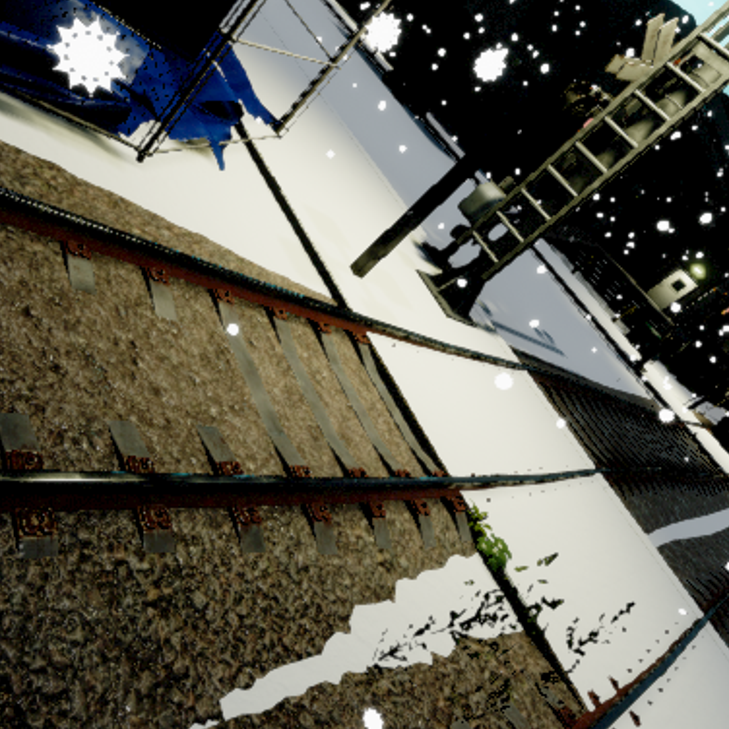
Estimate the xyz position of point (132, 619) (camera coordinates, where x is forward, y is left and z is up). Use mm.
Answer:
(2886, 1121, -1224)

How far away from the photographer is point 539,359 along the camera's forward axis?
48.6 feet

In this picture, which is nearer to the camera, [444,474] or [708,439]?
[444,474]

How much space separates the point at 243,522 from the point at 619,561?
21.7 feet

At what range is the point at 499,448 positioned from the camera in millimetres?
8142

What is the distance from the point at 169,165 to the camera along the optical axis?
6.58m

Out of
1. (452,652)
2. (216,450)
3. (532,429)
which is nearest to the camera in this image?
(216,450)

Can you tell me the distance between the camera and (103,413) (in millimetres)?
3492

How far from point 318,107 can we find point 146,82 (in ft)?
24.3

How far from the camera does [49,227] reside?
13.2 feet

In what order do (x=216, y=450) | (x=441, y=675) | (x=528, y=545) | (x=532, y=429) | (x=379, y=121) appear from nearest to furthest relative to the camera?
(x=216, y=450) → (x=441, y=675) → (x=528, y=545) → (x=532, y=429) → (x=379, y=121)

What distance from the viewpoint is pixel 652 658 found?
7447mm

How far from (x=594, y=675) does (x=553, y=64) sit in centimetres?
3461

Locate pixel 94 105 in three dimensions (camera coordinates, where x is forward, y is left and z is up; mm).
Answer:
(5526, 2581, 2480)

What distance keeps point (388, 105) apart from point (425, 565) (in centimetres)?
2459

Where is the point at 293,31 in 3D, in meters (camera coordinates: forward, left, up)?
(20.80, 2.49, 11.43)

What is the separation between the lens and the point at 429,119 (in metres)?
32.9

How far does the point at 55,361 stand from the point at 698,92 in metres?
8.91

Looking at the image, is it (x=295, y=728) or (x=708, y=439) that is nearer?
(x=295, y=728)

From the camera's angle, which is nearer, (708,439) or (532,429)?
(532,429)

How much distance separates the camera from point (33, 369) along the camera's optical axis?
3282 millimetres

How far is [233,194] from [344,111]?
11.5m

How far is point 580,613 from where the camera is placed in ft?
22.2
